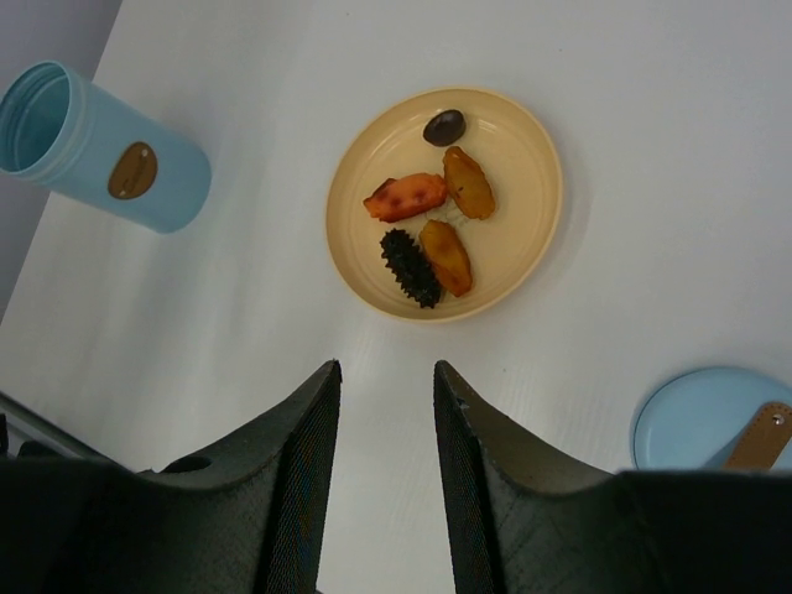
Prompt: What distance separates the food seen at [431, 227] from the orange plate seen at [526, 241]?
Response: ~3.0 in

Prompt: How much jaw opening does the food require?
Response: ~1.1 in

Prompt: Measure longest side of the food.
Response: ~2.6 in

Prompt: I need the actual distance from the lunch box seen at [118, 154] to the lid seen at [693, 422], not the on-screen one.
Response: ~19.3 in

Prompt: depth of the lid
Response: ~11.7 in

